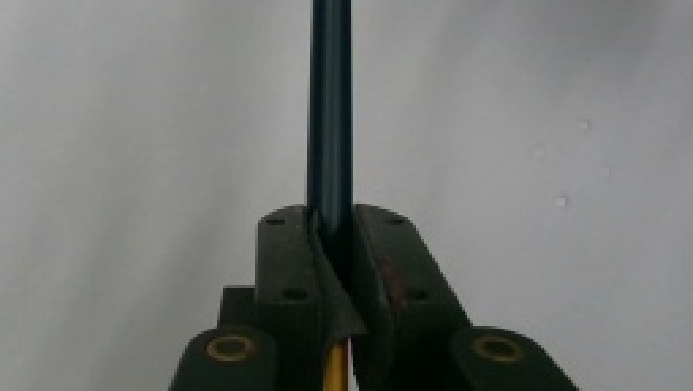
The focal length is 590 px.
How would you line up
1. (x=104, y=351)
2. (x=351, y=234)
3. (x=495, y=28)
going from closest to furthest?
1. (x=351, y=234)
2. (x=104, y=351)
3. (x=495, y=28)

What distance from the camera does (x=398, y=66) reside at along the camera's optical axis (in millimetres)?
172

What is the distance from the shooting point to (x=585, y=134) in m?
0.18

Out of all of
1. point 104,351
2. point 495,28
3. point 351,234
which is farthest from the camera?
point 495,28

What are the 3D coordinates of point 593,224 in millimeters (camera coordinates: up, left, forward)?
(-8, -68, 174)

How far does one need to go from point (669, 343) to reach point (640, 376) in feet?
0.04

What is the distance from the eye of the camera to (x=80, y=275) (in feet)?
0.51

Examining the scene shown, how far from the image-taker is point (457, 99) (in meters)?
0.17

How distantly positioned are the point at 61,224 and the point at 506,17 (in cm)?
13.9

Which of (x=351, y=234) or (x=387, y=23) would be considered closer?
(x=351, y=234)

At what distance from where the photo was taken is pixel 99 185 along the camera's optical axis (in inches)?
6.27

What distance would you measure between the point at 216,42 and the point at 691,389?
16.4 cm

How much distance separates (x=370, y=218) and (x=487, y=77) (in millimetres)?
84

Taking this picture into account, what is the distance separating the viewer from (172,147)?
0.16 m

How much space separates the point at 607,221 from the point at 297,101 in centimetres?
9.3

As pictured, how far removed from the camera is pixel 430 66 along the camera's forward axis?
0.17 m

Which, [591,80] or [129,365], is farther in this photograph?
[591,80]

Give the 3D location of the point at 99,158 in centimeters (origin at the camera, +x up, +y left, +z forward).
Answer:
(1.0, 7.0, 16.0)

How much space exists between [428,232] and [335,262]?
0.219 feet

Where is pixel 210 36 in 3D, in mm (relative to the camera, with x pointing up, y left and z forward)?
(45, 39, 167)

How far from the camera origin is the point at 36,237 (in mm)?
156

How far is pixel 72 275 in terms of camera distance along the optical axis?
156 mm
